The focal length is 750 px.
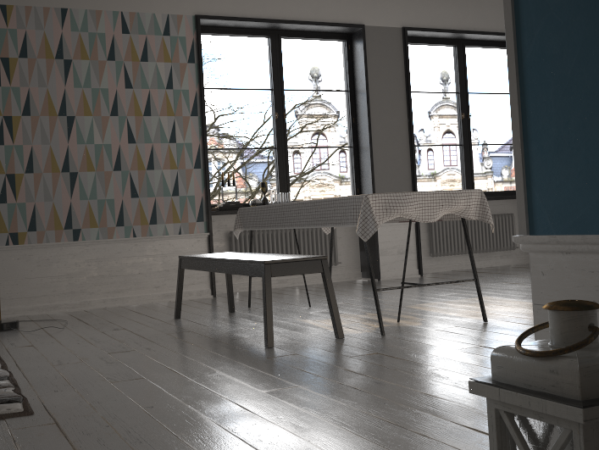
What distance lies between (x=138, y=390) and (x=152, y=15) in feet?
14.8

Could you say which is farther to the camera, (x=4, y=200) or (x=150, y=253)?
(x=150, y=253)

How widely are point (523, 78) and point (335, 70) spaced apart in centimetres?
4226

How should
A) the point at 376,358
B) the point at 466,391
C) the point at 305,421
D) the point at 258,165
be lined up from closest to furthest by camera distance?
the point at 305,421 < the point at 466,391 < the point at 376,358 < the point at 258,165

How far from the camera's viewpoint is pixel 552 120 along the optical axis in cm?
177

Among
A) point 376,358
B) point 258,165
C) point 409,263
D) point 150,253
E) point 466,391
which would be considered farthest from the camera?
point 258,165

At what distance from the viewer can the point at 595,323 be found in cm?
145

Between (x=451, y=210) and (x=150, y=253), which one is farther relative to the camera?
(x=150, y=253)

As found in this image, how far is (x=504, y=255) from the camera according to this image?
29.0 feet

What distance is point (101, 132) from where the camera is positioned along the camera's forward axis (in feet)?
21.3

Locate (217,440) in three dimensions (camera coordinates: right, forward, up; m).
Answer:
(-0.26, 2.33, -0.67)

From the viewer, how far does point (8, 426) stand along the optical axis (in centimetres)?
261

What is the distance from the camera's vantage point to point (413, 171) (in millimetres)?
7914

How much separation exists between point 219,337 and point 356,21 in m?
4.40

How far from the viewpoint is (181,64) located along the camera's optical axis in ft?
22.4

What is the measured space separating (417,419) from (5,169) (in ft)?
15.6

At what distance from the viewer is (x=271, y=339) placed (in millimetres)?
3968

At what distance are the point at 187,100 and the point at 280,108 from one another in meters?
1.05

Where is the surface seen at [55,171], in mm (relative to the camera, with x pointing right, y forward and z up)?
(-2090, 6303, 457)

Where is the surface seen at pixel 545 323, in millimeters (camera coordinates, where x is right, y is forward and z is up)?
(486, 1526, -194)

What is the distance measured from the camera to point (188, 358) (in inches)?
148

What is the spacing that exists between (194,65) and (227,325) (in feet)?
9.60

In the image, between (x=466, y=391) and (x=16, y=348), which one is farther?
(x=16, y=348)
